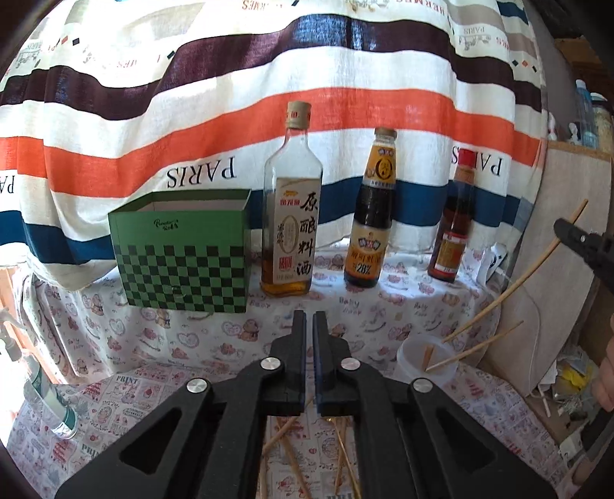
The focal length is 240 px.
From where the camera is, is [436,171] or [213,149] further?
[213,149]

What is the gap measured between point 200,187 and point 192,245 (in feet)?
0.44

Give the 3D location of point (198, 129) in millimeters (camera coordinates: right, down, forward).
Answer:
(-152, -181, 276)

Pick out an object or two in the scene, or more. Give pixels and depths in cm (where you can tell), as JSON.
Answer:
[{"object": "green checkered box", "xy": [184, 257], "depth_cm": 24.0}, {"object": "spray bottle", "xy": [46, 399]}, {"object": "printed tablecloth", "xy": [115, 388]}, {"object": "striped hanging cloth", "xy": [269, 77], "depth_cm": 25.3}]

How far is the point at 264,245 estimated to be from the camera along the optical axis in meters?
0.31

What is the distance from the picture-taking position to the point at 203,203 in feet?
1.09

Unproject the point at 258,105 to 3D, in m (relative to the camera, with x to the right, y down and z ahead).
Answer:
(-0.066, -0.210, 0.274)

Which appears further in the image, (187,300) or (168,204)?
(168,204)

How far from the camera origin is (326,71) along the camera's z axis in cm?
24.5

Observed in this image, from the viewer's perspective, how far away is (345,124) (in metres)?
0.29

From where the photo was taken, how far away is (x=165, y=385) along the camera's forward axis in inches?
11.47

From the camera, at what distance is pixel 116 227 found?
0.21 m

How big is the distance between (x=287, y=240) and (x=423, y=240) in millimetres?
214

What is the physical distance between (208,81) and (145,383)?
46.2 centimetres

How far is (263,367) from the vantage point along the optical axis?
7.3cm

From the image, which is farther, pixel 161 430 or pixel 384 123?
pixel 384 123

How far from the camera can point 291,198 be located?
0.27 meters

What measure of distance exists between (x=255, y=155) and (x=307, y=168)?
90mm
